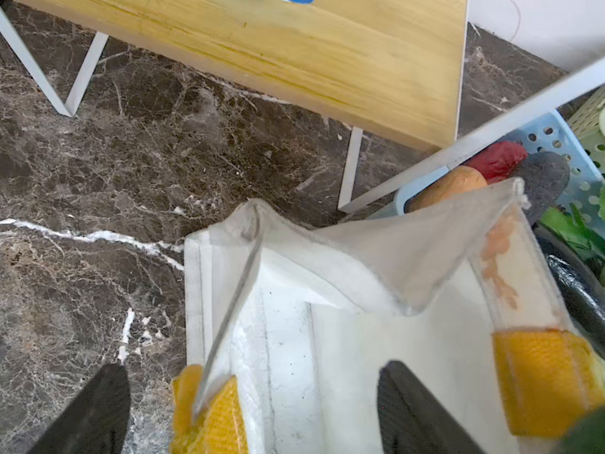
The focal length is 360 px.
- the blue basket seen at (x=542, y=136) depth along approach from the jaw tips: 28 centimeters
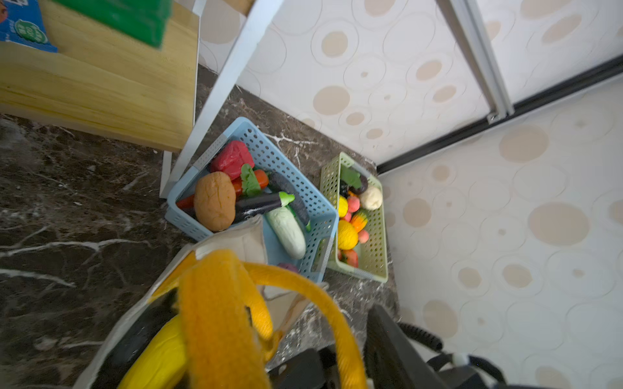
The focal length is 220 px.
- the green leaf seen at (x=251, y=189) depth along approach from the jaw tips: 33 centimeters
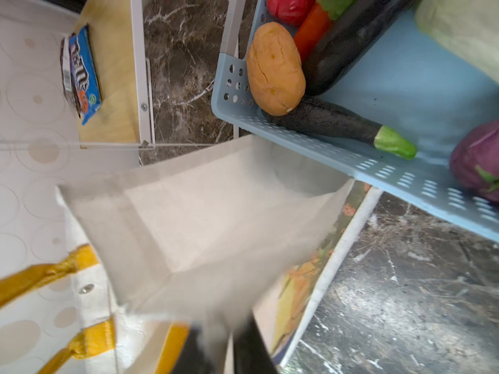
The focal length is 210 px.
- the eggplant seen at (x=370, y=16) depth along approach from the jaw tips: 14 centimeters
